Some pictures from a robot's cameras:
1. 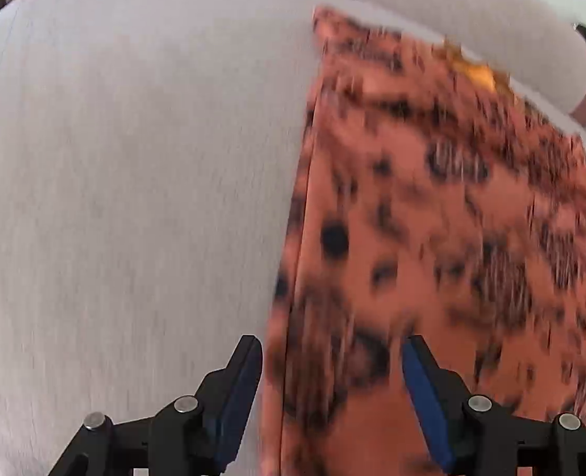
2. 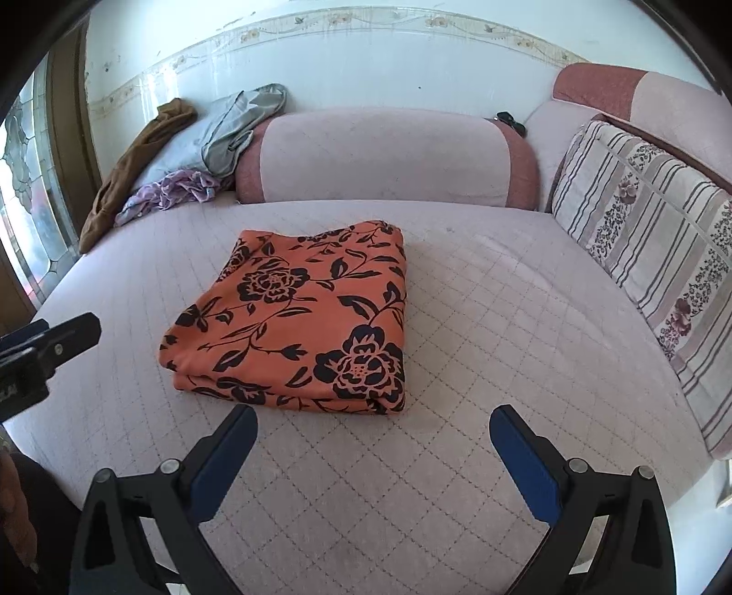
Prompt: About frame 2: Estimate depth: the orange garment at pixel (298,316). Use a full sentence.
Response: Looking through the camera, the orange garment at pixel (298,316) is about 10.9in away.

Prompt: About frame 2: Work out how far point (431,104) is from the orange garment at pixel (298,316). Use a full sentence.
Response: The estimated distance from the orange garment at pixel (298,316) to point (431,104) is 34.0in.

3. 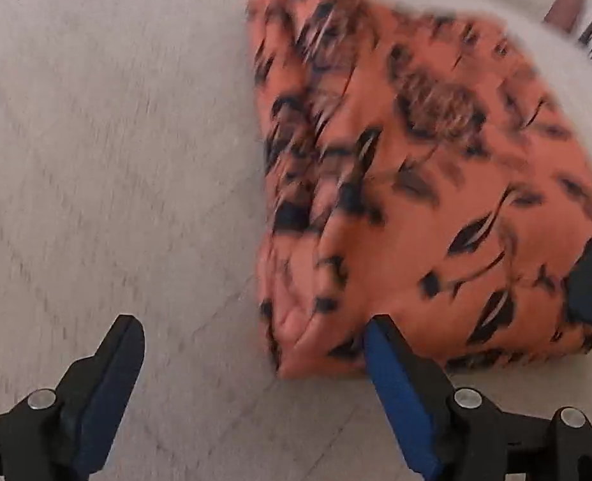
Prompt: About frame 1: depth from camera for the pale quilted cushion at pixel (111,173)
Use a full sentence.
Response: The pale quilted cushion at pixel (111,173) lies at roughly 6.3in from the camera.

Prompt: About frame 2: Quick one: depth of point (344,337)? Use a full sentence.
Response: The distance between the lens and point (344,337) is 10.1in.

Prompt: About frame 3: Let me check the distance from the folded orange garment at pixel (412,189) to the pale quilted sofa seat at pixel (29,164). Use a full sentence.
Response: From the folded orange garment at pixel (412,189) to the pale quilted sofa seat at pixel (29,164) it is 5.9in.

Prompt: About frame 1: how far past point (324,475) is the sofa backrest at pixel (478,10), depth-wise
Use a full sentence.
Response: With point (324,475) set to zero depth, the sofa backrest at pixel (478,10) sits at 13.5in.

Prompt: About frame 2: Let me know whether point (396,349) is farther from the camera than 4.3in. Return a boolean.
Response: true

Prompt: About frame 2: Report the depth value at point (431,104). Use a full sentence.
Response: From the lens, point (431,104) is about 27.6in away.

